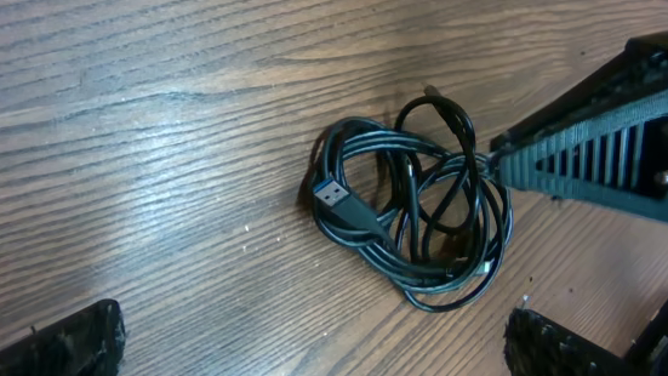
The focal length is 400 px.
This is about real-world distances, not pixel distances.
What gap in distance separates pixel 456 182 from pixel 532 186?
102 millimetres

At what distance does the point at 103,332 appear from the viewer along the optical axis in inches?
3.31

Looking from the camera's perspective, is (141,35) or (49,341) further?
(141,35)

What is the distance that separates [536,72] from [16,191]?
1.283 feet

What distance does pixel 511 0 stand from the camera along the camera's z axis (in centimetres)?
34.7

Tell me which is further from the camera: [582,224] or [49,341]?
[582,224]

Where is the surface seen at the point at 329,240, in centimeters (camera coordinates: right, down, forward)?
(-0.3, 3.2, 23.8)

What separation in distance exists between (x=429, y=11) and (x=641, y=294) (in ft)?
1.309

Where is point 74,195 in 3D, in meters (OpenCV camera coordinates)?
(-0.115, 0.004, 0.170)

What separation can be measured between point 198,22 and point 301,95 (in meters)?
0.068

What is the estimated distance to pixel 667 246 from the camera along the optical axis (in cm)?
48.5

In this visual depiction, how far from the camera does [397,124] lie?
0.266 m

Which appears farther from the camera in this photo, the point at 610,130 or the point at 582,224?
the point at 582,224

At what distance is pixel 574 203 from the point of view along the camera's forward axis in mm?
384

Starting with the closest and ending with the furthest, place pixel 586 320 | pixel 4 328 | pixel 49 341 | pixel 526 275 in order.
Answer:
1. pixel 49 341
2. pixel 4 328
3. pixel 526 275
4. pixel 586 320

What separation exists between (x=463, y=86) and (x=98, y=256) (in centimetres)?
27.0

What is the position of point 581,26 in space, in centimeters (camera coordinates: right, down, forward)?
(25.3, -16.6, 40.7)

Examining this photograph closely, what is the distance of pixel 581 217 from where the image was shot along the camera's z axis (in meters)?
0.389

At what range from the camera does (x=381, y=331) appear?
0.255 m

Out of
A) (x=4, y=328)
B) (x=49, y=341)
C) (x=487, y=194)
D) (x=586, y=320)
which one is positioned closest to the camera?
(x=49, y=341)

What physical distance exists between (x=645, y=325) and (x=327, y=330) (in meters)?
0.416

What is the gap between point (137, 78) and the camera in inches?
7.30

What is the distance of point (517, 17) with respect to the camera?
0.350m
